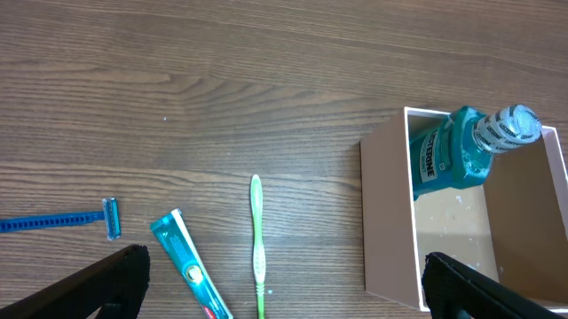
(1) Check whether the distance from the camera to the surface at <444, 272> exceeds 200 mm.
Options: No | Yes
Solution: No
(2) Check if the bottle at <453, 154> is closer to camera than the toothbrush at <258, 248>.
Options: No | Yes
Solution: Yes
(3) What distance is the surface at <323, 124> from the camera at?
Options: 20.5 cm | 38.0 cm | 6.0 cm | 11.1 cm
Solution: 38.0 cm
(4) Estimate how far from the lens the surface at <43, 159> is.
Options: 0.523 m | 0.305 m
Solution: 0.305 m
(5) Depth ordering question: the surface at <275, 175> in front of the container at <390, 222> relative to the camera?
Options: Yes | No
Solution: No
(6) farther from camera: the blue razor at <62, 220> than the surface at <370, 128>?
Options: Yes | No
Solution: No
